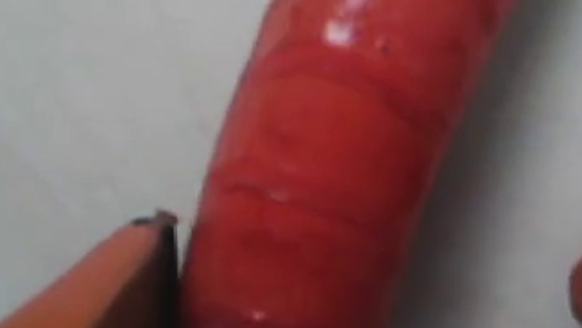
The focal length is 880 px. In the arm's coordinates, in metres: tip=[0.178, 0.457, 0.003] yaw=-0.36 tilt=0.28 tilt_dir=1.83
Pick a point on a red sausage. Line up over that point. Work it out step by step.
Red sausage: pixel (393, 0)
Going straight down, the gripper lands at: (399, 280)
Error right in the image ~ 0.000 m
Error up in the image ~ 0.039 m
Image right, in the arm's axes = (cos(yaw), sin(yaw)) = (cos(-0.36), sin(-0.36)) = (0.936, -0.352)
Image up, in the arm's axes = (-sin(yaw), cos(yaw)) = (0.352, 0.936)
Move = error right * image right + error up * image up = 0.000 * (0.936, -0.352) + 0.039 * (0.352, 0.936) = (0.014, 0.037) m
Target = tip + move = (0.178, 0.457) + (0.014, 0.037) = (0.192, 0.494) m
Distance to move = sqrt(0.014**2 + 0.037**2) = 0.040 m
Lined up before moving (within 0.02 m)? 0.040 >= 0.02, so no
